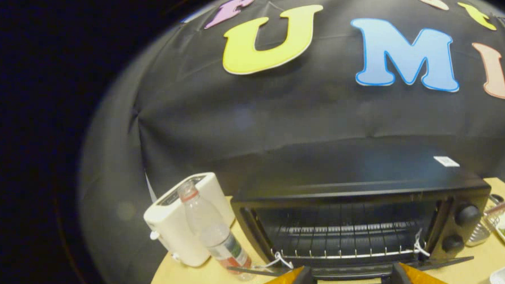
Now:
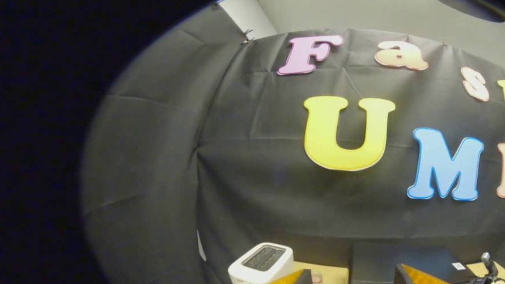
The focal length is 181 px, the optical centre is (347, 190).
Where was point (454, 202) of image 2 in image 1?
[427, 91]
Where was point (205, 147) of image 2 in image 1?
[142, 110]
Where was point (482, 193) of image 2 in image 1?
[464, 86]
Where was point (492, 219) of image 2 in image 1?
[485, 120]
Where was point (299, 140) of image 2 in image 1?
[218, 61]
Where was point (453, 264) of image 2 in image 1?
[438, 158]
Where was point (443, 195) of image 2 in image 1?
[409, 81]
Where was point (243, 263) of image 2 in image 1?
[161, 203]
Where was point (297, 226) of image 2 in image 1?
[231, 152]
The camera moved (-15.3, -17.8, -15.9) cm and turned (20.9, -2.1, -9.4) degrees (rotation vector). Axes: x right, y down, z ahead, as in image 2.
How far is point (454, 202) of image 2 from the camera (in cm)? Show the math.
Match in image 1: (427, 91)
Lens distortion: too large to triangulate
Depth by eye ≈ 68.6 cm
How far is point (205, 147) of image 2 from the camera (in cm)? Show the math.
Match in image 1: (142, 110)
Lens distortion: too large to triangulate
Depth by eye ≈ 60.5 cm
